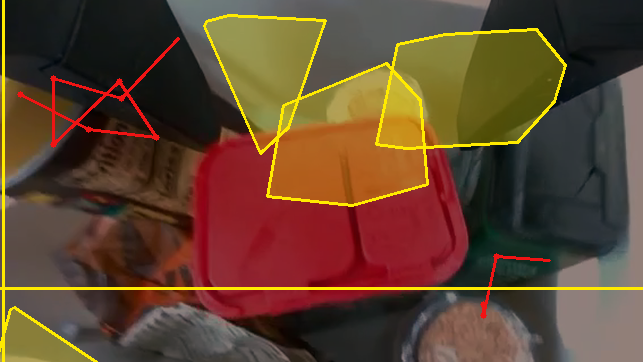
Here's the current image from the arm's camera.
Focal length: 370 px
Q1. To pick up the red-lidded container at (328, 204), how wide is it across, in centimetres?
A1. 4.5 centimeters.

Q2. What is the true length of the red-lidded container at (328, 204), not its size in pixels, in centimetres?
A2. 6.4 centimeters.

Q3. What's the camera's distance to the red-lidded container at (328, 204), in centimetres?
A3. 9.0 centimeters.

